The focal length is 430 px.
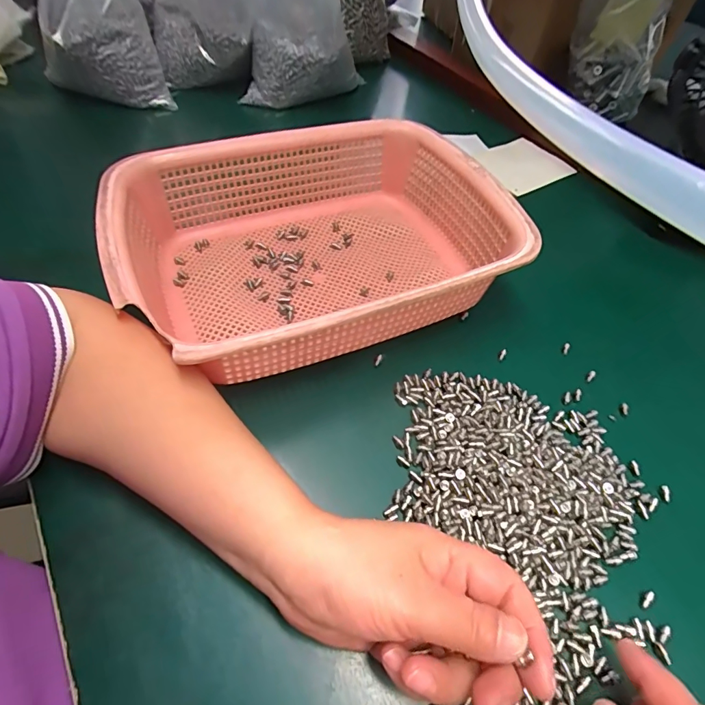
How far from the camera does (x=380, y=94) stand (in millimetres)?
672

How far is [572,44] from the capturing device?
54.2 cm

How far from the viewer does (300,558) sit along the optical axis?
0.20 meters

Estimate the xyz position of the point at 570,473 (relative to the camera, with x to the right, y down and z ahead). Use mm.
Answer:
(142, 79, 282)

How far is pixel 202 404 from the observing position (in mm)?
246

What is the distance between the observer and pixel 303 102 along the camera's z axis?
57.9 cm

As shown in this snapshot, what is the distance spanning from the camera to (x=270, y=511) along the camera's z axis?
20.9cm

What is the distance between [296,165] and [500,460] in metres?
0.31

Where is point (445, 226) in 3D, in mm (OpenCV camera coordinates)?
(87, -117, 402)

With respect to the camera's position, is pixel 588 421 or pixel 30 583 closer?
pixel 30 583

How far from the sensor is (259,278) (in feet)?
1.25

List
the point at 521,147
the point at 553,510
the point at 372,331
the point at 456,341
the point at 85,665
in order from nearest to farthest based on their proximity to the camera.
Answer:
the point at 85,665 → the point at 553,510 → the point at 372,331 → the point at 456,341 → the point at 521,147

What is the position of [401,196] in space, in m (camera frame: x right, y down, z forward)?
(0.050, -0.160, 0.445)

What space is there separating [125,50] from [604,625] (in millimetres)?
764

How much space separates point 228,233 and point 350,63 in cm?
32.7

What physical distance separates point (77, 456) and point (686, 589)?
14.21 inches

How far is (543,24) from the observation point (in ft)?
1.75

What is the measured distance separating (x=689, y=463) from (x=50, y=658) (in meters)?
0.40

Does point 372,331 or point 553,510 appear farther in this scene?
point 372,331

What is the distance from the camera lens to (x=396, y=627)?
18.2 centimetres

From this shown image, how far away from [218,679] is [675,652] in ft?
0.79

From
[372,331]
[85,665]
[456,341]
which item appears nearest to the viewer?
[85,665]

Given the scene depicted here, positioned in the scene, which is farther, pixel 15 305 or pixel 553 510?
pixel 553 510
